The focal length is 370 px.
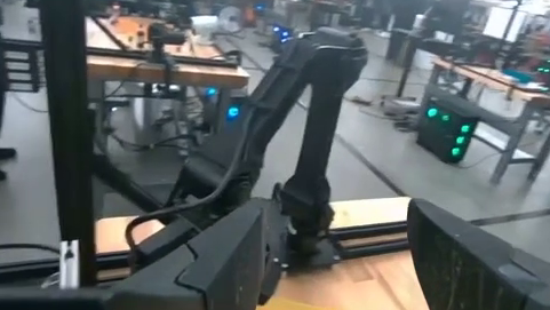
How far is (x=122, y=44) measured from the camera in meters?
1.831

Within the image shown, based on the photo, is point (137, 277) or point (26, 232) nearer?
point (137, 277)

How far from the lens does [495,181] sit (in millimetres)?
3255

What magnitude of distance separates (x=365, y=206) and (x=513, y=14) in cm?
389.8

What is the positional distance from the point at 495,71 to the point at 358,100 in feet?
6.050

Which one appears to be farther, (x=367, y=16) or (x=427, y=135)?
(x=367, y=16)

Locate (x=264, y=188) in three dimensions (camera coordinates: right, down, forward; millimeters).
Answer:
(-64, 220, 2493)

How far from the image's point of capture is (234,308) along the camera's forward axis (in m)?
0.074

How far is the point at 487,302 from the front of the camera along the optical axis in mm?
65

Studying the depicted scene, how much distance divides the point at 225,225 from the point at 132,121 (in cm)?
272.7

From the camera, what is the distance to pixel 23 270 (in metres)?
0.569

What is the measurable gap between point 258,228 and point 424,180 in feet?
10.736

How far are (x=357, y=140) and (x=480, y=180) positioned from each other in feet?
3.956

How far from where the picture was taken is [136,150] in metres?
2.256

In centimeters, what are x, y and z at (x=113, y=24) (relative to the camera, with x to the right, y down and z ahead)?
(-89.9, -73.2, 214.5)

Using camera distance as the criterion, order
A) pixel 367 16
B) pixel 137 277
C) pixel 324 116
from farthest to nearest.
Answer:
1. pixel 367 16
2. pixel 324 116
3. pixel 137 277

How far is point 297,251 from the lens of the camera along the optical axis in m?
0.691

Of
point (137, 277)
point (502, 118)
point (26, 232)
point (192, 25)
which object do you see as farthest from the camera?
point (502, 118)

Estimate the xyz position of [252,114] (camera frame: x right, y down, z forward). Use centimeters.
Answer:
(-2.6, -4.7, 43.8)

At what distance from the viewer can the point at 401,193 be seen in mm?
2815

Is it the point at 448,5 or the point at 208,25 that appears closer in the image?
the point at 208,25

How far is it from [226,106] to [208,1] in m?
3.381

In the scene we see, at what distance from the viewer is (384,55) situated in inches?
199.77
